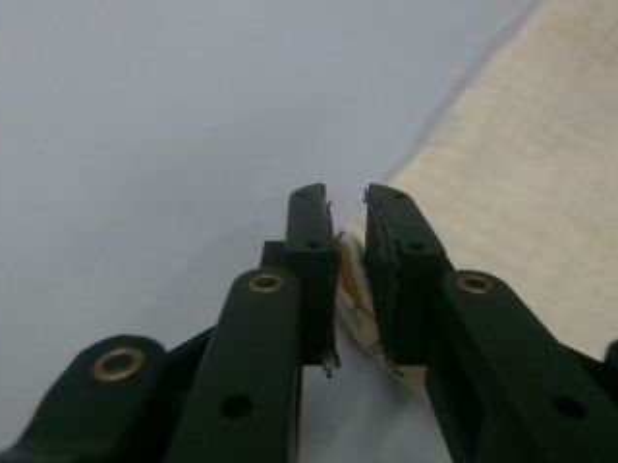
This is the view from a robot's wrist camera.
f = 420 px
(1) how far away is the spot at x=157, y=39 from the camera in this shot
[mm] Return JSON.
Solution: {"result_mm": 167}
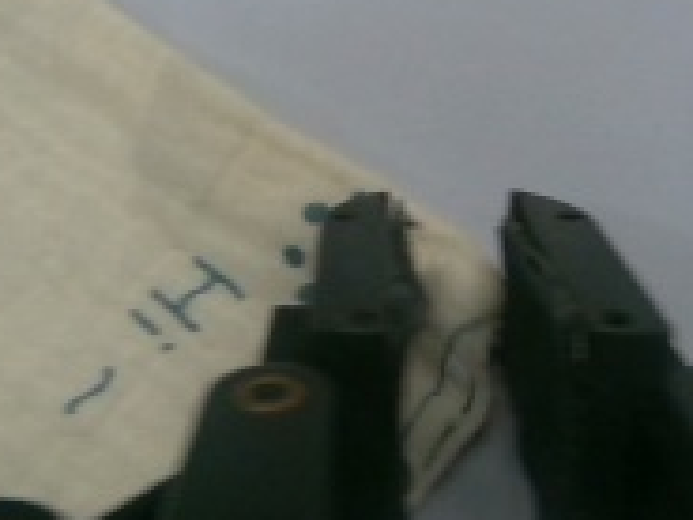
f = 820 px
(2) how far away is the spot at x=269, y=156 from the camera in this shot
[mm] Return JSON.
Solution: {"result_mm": 105}
